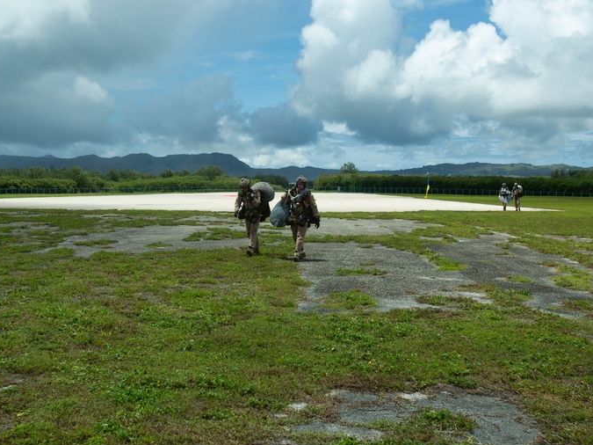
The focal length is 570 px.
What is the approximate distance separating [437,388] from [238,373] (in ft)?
8.27

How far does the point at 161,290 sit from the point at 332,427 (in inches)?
301

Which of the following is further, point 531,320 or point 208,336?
point 531,320

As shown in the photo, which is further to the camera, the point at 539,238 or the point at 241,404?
the point at 539,238

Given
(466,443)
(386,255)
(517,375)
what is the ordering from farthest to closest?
(386,255) > (517,375) > (466,443)

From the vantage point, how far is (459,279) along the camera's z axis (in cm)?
1576

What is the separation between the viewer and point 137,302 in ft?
38.1

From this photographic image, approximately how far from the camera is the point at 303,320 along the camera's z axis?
34.5 feet

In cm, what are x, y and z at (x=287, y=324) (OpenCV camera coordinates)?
(-17, 179, 1012)

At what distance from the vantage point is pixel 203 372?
24.5 ft

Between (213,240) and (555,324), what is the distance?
1539cm

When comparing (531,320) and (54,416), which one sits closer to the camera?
(54,416)

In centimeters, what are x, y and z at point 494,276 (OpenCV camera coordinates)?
(541, 147, 1636)

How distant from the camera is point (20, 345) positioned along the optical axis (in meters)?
8.35

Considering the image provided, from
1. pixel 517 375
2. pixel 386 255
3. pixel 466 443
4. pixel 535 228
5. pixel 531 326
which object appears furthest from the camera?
pixel 535 228

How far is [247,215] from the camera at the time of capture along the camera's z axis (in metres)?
18.5

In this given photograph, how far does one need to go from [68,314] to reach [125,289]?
256 centimetres

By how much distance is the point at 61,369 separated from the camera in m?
7.40

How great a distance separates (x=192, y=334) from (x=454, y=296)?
6508 millimetres

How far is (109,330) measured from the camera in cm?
933

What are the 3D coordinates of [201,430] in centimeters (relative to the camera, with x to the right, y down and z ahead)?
(-97, 211, 584)

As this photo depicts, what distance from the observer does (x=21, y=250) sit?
19543mm

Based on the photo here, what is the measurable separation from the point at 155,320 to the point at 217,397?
3.79 m
